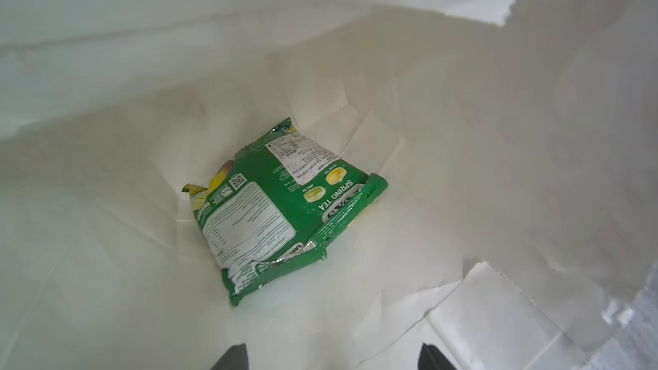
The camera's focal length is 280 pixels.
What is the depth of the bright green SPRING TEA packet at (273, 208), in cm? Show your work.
True size ≈ 13.9 cm
Edges: (210, 251), (345, 161)
Apparent size = √((345 − 210)² + (251 − 161)²) = 162 px
Distance from the camera = focal length × true size ÷ apparent size = 280 × 13.9 ÷ 162 = 24.0 cm
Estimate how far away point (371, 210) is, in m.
0.26
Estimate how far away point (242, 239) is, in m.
0.24
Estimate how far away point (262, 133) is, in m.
0.31
